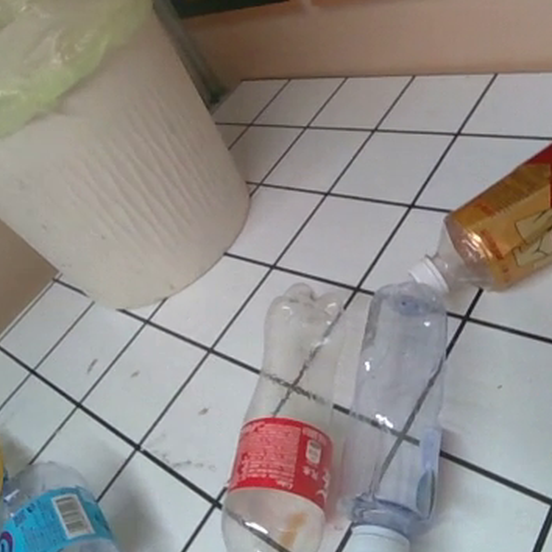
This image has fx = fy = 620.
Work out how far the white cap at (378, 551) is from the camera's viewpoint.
approximately 324 millimetres

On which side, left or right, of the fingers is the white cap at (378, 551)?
right

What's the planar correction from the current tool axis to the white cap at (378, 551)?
right 58 millimetres; down 231 millimetres

